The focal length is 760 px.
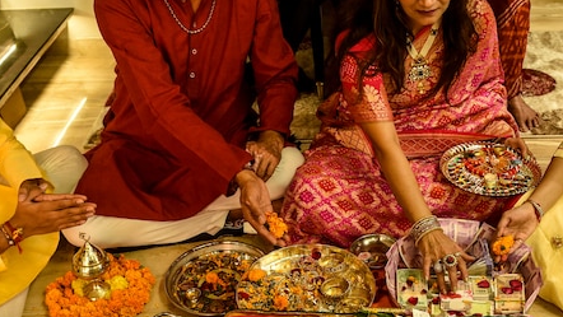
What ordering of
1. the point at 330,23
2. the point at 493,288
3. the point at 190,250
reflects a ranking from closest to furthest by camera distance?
the point at 493,288, the point at 190,250, the point at 330,23

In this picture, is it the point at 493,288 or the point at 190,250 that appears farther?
the point at 190,250

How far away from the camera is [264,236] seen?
2.65 m

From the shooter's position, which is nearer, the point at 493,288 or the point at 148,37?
the point at 493,288

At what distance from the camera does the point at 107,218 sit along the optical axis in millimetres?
2846

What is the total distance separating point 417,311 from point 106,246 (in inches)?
53.5

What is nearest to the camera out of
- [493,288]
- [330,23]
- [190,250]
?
[493,288]

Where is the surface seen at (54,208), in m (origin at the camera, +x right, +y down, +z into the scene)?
(-0.71, 0.16, 2.43)

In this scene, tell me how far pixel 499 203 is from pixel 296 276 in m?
0.76

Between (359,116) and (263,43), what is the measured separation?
579 mm

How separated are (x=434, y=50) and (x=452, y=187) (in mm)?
490

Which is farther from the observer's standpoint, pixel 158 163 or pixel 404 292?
pixel 158 163

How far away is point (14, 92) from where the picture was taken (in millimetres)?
3925

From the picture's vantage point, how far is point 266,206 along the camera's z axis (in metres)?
2.70

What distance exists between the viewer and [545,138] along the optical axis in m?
3.40

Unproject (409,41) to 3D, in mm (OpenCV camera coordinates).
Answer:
(446, -407, 2634)

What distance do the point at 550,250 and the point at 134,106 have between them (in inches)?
63.0

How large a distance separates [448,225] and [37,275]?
1.47 meters

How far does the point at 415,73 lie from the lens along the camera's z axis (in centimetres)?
269

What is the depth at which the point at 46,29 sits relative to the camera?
422 cm

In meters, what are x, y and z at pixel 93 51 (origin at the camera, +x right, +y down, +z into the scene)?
(-1.09, -0.62, 4.53)

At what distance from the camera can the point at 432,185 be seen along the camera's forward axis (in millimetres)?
2684

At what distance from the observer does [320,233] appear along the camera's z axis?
9.03 feet
